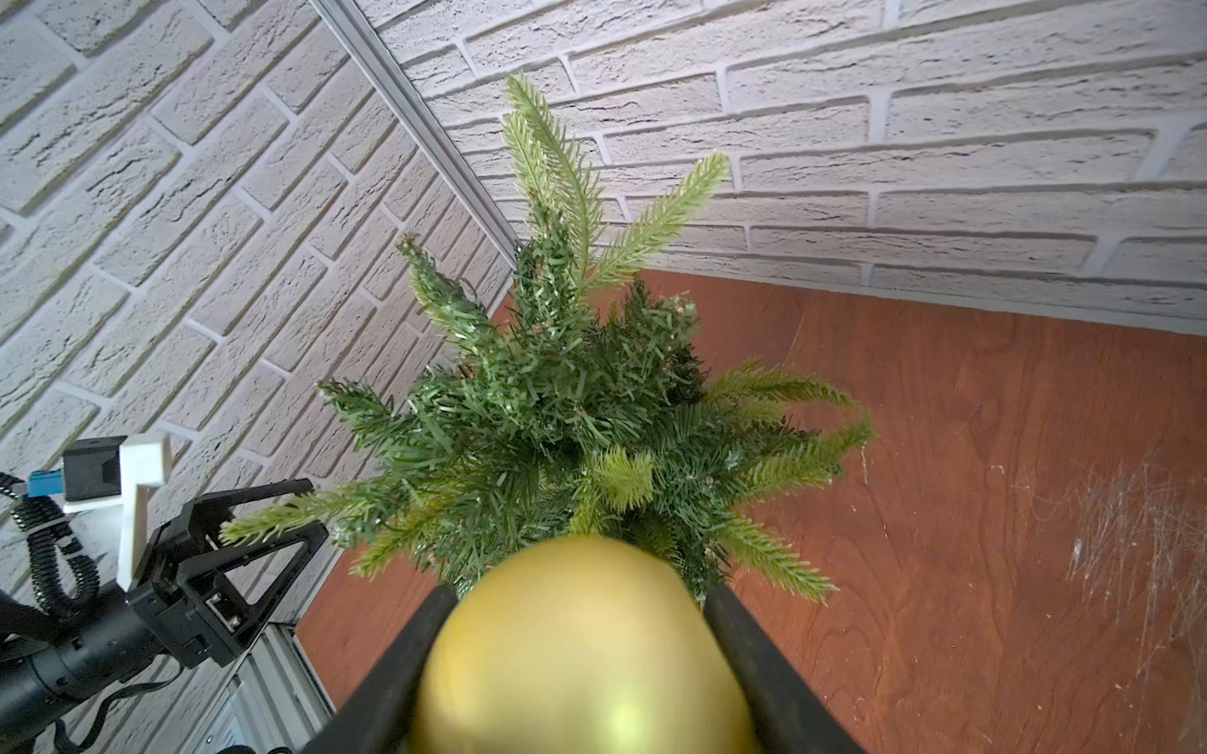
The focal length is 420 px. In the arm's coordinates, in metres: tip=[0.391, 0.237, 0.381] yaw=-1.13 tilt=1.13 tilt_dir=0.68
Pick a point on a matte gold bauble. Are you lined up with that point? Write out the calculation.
Matte gold bauble: pixel (580, 653)
Spot straight below the gripper: (587, 612)
Offset right in the picture ≈ 0.014 m
Offset up in the picture ≈ -0.009 m
Picture right, in the arm's axes = (cos(yaw), sin(yaw)) = (cos(-1.13), sin(-1.13)) = (0.427, -0.904)
Picture up, in the arm's axes = (-sin(yaw), cos(yaw)) = (0.904, 0.427)
Move = offset right * picture right + offset up * picture up = 0.014 * (0.427, -0.904) + (-0.009) * (0.904, 0.427) = (-0.002, -0.016) m
Target = tip + move = (0.391, 0.237) + (-0.002, -0.016) = (0.389, 0.221) m
Distance to move = sqrt((-0.002)^2 + (-0.016)^2) = 0.016 m
Lined up (within 0.02 m)? 0.016 < 0.02, so yes
